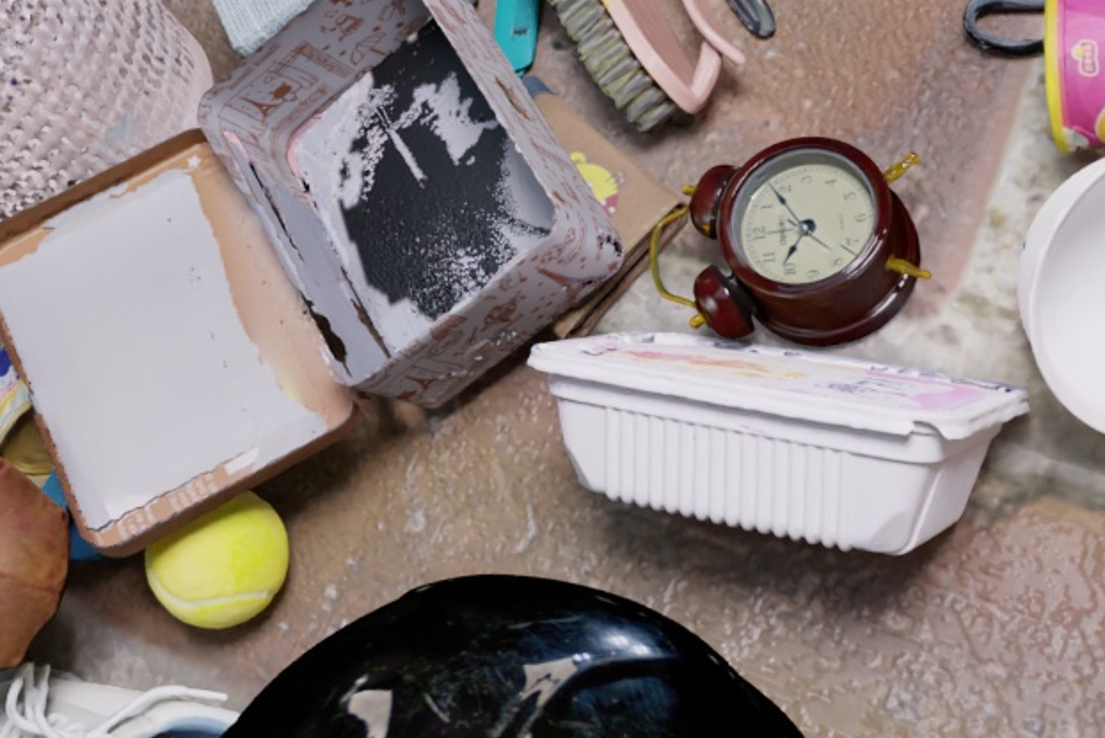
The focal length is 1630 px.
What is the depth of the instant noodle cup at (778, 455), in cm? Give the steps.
Edges: (528, 357), (996, 437)
Actual size ≈ 18.8 cm
Size in the image = √((996 − 528)² + (437 − 357)²) = 475 px
Depth = focal length × actual size / size in the image = 1630 × 18.8 / 475 = 64.5 cm
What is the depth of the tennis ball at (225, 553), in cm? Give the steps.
Edges: (158, 602), (286, 527)
Actual size ≈ 6.9 cm
Size in the image = √((286 − 158)² + (602 − 527)²) = 148 px
Depth = focal length × actual size / size in the image = 1630 × 6.9 / 148 = 76.0 cm
